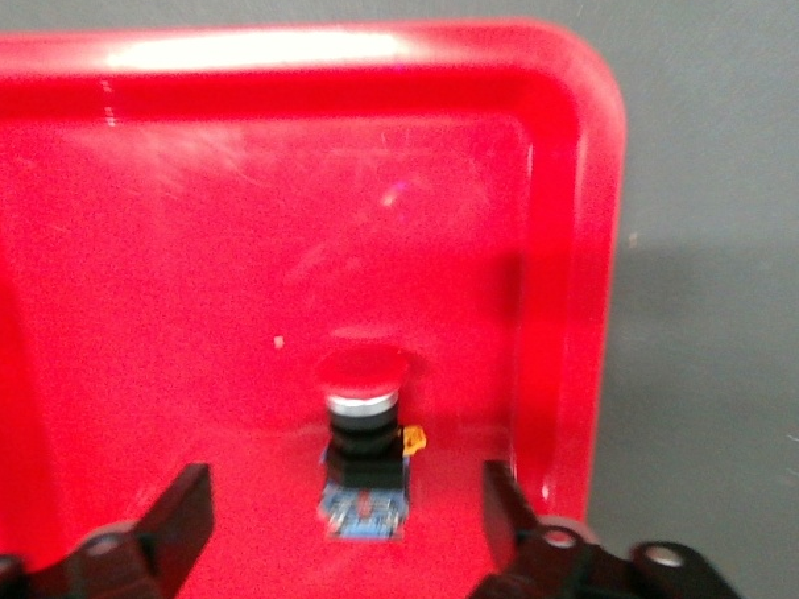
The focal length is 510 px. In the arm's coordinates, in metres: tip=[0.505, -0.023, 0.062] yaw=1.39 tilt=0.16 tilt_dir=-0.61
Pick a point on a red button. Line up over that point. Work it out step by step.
Red button: at (363, 379)
Spot straight below the gripper: (359, 449)
Error right in the image ≈ 0.001 m
Error up in the image ≈ 0.027 m
Image right, in the arm's axes = (cos(yaw), sin(yaw)) = (cos(1.39), sin(1.39)) = (0.180, 0.984)
Image up, in the arm's axes = (-sin(yaw), cos(yaw)) = (-0.984, 0.180)
Move = error right × image right + error up × image up = 0.001 × (0.180, 0.984) + 0.027 × (-0.984, 0.180) = (-0.026, 0.006) m
Target = tip + move = (0.505, -0.023) + (-0.026, 0.006) = (0.479, -0.017) m
Distance to move = √((-0.026)² + 0.006²) = 0.027 m
Lined up to begin with (within 0.02 m)? 0.027 ≥ 0.02, so no
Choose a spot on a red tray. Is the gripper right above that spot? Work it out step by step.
Red tray: at (153, 248)
Spot straight below the gripper: (359, 449)
Error right in the image ≈ -0.086 m
Error up in the image ≈ 0.075 m
Image right, in the arm's axes = (cos(yaw), sin(yaw)) = (cos(1.39), sin(1.39)) = (0.180, 0.984)
Image up, in the arm's axes = (-sin(yaw), cos(yaw)) = (-0.984, 0.180)
Move = error right × image right + error up × image up = -0.086 × (0.180, 0.984) + 0.075 × (-0.984, 0.180) = (-0.089, -0.071) m
Target = tip + move = (0.505, -0.023) + (-0.089, -0.071) = (0.416, -0.094) m
Distance to move = √((-0.089)² + (-0.071)²) = 0.114 m
Lined up (within 0.02 m)? 0.114 ≥ 0.02, so no
